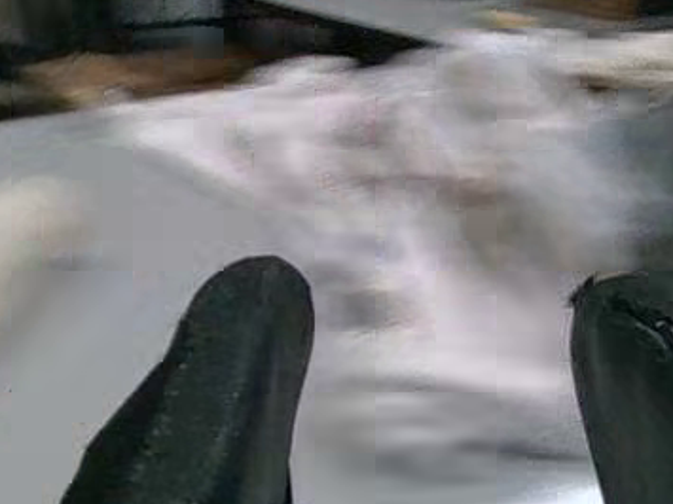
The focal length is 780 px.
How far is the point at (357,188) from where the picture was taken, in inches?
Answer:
roughly 19.3 inches
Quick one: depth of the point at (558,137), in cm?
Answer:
roughly 35.2 centimetres
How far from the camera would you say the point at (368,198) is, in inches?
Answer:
roughly 18.5 inches
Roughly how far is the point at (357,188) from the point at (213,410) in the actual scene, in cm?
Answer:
roughly 42.8 centimetres
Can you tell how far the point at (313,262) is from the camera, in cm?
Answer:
roughly 44.5 centimetres
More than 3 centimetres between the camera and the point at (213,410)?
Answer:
yes
